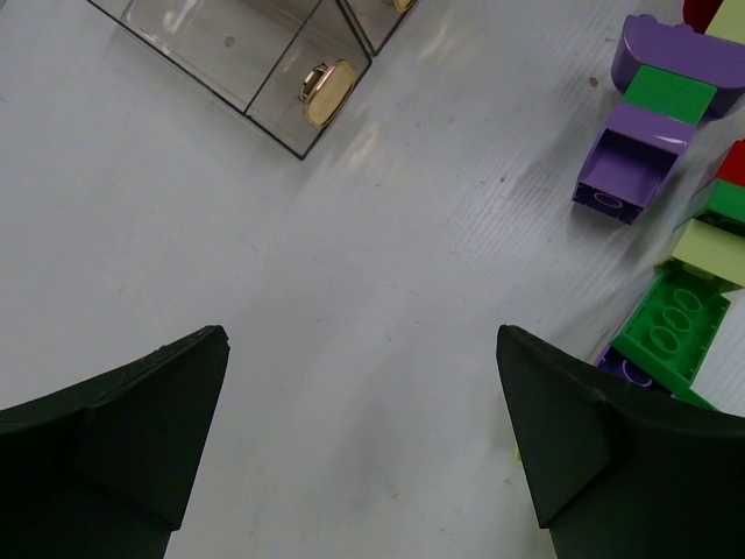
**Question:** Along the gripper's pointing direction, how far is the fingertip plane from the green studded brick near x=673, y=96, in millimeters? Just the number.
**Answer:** 100

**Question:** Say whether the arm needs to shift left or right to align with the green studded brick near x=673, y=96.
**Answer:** right

